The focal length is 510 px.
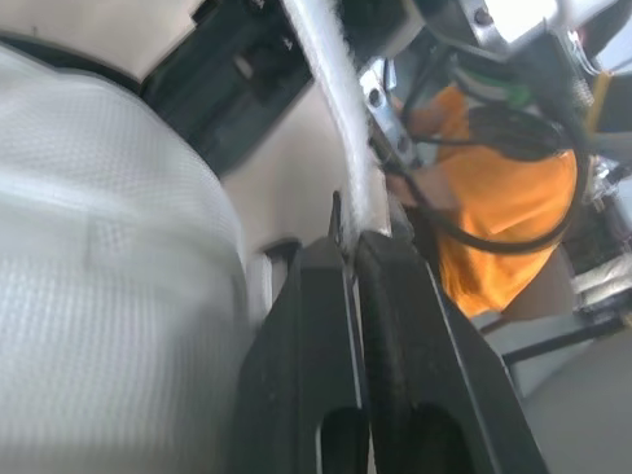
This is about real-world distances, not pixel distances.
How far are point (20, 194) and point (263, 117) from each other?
0.238ft

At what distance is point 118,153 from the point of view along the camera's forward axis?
0.10 m

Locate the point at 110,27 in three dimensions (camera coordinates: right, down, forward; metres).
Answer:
(-0.083, -0.084, 0.203)

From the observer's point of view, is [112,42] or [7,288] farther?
[112,42]

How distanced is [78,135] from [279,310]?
2.15 inches

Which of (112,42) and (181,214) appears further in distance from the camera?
(112,42)

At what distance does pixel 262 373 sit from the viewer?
0.06 metres

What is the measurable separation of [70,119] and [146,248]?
0.098 ft

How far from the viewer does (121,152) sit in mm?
97

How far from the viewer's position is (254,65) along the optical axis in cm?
13.5

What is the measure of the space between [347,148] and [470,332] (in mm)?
49

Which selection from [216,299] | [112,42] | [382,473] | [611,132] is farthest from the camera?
[611,132]

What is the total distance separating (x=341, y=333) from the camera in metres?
0.07

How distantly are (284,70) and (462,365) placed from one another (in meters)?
0.10

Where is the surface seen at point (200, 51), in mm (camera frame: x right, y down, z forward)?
(-30, -49, 133)

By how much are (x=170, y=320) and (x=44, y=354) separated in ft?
0.06

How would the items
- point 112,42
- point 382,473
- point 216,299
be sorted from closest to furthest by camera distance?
point 382,473 < point 216,299 < point 112,42

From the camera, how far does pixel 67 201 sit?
0.277 feet

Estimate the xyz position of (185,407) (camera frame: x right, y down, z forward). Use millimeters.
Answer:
(-18, 24, 71)

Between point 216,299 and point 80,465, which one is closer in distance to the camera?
point 80,465

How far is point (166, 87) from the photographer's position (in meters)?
0.13

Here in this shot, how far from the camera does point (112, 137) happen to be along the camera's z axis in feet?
0.32

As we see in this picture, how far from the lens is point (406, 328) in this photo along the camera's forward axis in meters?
0.07
